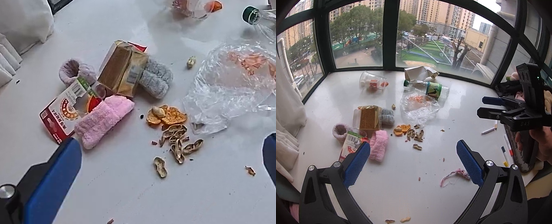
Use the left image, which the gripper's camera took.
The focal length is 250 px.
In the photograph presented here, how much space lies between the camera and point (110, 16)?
0.632 meters

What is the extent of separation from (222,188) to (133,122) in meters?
0.183

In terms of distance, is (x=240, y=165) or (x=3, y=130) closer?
(x=240, y=165)

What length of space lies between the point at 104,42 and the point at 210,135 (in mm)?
353

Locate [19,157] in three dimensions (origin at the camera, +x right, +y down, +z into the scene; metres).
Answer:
(-0.245, 0.100, 0.468)

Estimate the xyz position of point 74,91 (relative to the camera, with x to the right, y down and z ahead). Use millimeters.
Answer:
(-121, -37, 464)

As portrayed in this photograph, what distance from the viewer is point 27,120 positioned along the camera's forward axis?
0.519 m

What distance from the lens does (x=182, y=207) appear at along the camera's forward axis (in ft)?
1.005

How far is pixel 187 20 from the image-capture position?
0.508 meters

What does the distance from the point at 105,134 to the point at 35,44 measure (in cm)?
46.6

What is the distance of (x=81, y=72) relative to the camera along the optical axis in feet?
1.555

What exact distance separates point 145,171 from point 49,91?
1.032 ft

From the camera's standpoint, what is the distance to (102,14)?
25.88 inches

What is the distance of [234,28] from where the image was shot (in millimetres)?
443

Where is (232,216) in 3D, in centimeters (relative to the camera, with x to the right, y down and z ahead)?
(11.1, 13.5, 27.4)

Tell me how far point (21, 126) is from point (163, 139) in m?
0.335

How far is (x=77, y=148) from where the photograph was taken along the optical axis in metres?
0.116

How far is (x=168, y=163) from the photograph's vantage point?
1.145 ft

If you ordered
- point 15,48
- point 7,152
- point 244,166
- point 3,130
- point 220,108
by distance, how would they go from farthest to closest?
1. point 15,48
2. point 3,130
3. point 7,152
4. point 220,108
5. point 244,166

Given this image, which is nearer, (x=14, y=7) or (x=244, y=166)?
(x=244, y=166)

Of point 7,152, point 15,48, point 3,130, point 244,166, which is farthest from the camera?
point 15,48

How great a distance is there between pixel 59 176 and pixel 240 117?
1.000 ft
